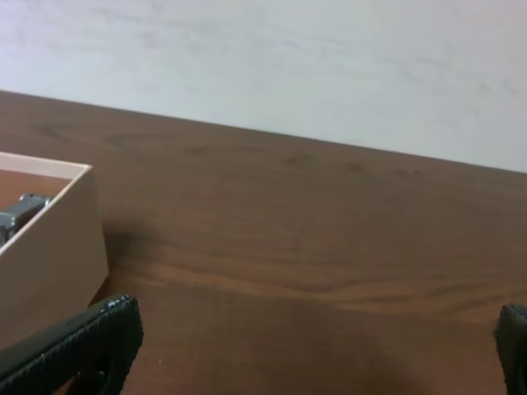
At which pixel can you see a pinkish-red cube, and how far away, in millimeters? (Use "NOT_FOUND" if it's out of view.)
NOT_FOUND
